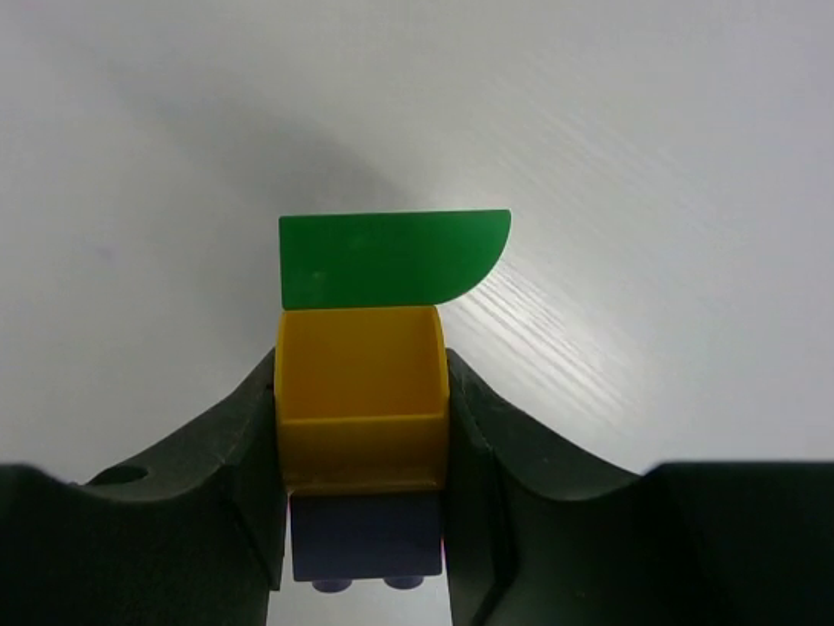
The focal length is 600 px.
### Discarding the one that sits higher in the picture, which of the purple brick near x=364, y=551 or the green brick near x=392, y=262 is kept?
The purple brick

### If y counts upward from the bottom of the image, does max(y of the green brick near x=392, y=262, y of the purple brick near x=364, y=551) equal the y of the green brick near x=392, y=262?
Yes

